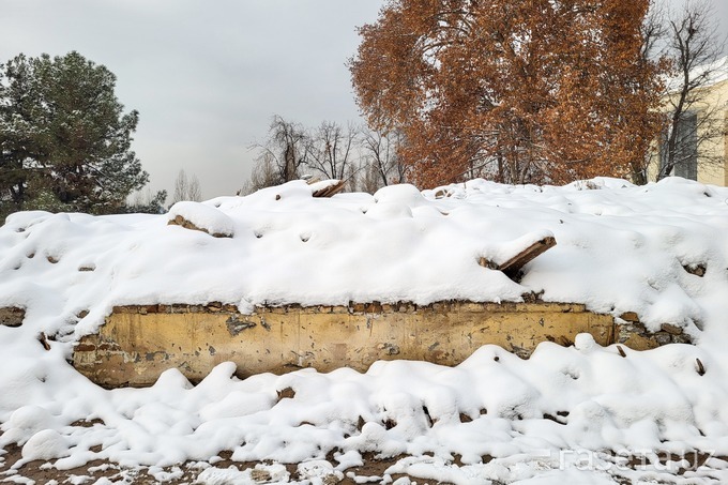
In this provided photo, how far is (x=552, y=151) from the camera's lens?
1201 centimetres

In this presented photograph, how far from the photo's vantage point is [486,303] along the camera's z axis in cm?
371

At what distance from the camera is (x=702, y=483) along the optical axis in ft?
7.96

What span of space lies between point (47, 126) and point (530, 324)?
67.7 ft

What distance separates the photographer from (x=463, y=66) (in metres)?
13.7

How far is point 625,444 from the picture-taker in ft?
9.32

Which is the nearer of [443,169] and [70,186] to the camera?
[443,169]

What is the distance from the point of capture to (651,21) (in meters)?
17.3

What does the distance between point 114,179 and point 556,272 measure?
800 inches

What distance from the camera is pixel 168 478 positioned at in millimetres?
2529

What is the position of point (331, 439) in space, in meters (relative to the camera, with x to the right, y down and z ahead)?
(-0.22, 1.34, 2.86)

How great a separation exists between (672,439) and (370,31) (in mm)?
17229

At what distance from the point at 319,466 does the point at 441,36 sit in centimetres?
1542

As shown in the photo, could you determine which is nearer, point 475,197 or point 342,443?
point 342,443

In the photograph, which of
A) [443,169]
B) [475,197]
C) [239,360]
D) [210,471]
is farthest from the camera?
[443,169]

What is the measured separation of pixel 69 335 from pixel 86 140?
17084 mm

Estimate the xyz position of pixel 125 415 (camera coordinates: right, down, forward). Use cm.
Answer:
(-187, 136, 329)

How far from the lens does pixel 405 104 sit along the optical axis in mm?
15016

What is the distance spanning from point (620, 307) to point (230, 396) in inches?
134

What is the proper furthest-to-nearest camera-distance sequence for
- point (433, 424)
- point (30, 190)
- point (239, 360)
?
point (30, 190), point (239, 360), point (433, 424)

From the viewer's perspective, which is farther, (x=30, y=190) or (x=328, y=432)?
(x=30, y=190)

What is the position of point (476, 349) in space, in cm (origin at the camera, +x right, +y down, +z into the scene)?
(100, 95, 372)

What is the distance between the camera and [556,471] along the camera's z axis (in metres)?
2.49
